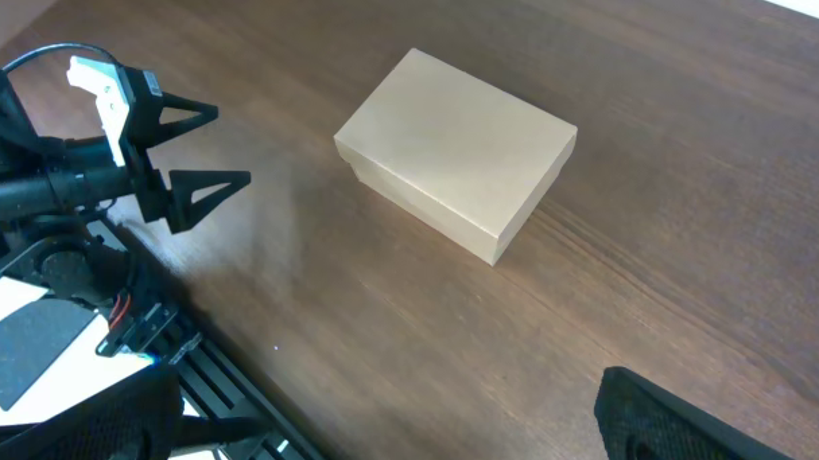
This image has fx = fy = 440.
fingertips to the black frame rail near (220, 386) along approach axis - 27.3 cm.
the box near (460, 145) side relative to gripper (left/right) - Right.
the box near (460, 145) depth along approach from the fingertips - 34.3 cm.
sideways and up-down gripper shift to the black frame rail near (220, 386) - 18.2 cm to the left / 27.5 cm down.
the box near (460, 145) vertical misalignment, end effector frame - 3.5 cm down.
